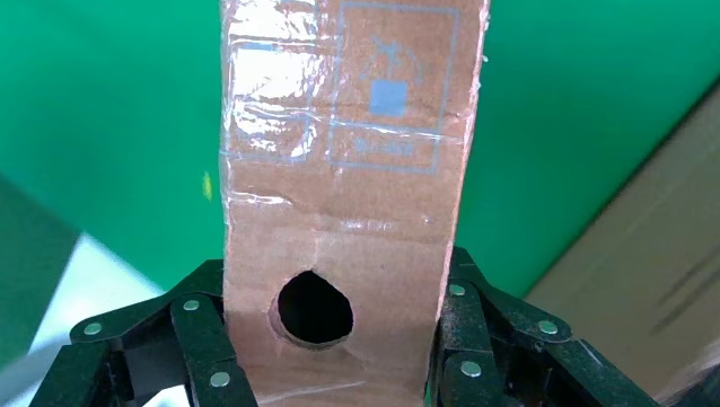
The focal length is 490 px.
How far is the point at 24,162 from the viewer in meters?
0.48

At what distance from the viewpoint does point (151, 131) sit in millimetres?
441

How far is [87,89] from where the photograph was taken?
44.7 cm

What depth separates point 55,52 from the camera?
17.54 inches

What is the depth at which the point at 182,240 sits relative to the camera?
1.518ft

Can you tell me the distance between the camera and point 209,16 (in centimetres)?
41.0

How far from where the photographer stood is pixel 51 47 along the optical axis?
0.45 m

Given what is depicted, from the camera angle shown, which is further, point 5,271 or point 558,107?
point 5,271

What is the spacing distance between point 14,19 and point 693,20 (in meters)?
0.56

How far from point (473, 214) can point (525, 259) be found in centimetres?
5.3

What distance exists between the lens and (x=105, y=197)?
0.47 m

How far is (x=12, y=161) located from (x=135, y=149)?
0.16 m

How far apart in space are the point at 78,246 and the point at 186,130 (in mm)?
192

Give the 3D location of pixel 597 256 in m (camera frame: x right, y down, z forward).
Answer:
(0.163, 0.037, 0.353)

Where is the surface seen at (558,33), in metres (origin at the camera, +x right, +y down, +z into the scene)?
(0.134, -0.116, 0.351)

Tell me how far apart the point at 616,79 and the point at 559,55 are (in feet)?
0.13

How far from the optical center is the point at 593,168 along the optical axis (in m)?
0.37

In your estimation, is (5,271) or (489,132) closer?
(489,132)

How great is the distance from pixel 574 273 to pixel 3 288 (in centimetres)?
60.3

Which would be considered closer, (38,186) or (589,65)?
(589,65)

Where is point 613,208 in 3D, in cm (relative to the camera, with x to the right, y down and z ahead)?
(17.7, 0.4, 36.0)
